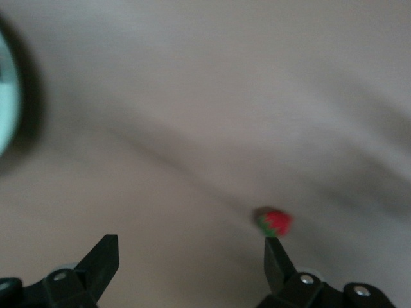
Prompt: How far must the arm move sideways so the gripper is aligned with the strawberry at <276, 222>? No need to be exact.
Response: 8 cm to the right

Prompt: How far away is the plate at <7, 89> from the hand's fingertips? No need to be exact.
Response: 23 cm

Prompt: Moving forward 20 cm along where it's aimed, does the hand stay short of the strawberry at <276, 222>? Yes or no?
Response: no

